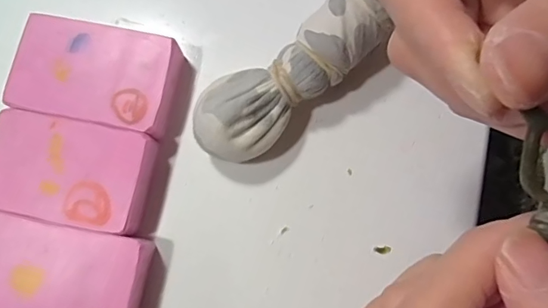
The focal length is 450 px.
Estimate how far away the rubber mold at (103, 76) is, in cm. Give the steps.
Edge pixels: (14, 55), (176, 90)
Actual size ≈ 7.6 cm
Size in the image = √((176 − 14)² + (90 − 55)²) = 166 px
Distance from the camera = focal length × actual size / size in the image = 450 × 7.6 / 166 = 20.6 cm
